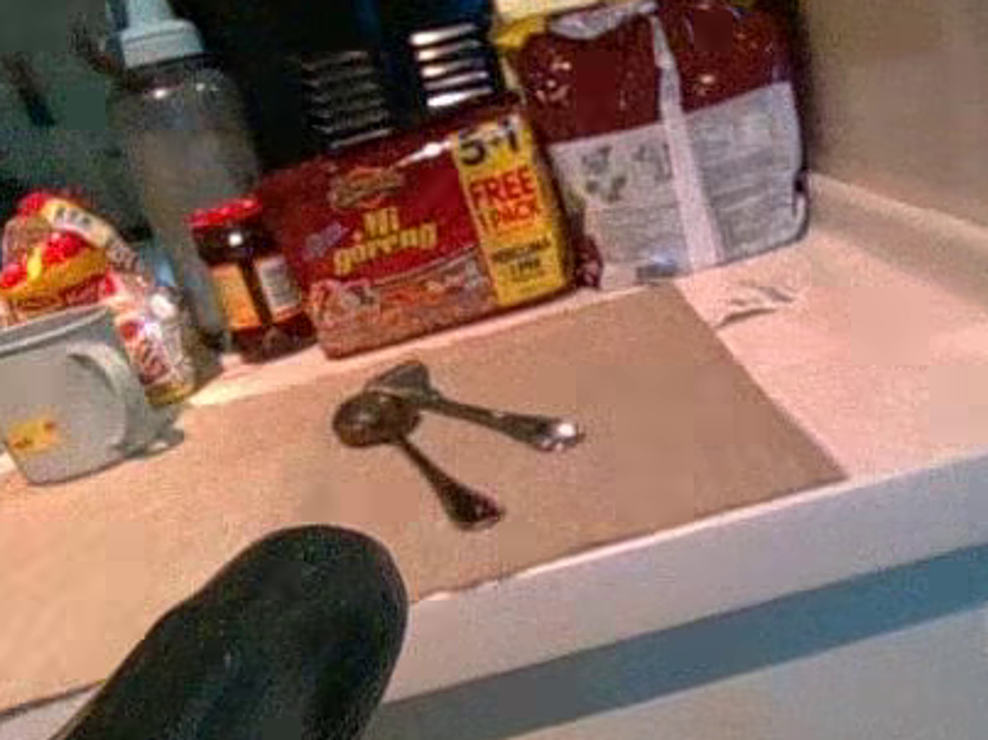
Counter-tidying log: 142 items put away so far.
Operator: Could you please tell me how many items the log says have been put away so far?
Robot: The log says 142 items have been put away so far.
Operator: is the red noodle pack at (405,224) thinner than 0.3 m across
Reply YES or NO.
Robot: YES
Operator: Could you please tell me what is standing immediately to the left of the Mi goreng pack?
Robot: A dark jar with a red lid is standing immediately to the left of the Mi goreng pack.
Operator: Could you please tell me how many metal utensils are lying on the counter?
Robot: Two utensils
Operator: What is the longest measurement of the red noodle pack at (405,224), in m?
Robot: approx. 0.176 m
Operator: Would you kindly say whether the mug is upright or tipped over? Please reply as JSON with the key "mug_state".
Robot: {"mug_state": "upright"}
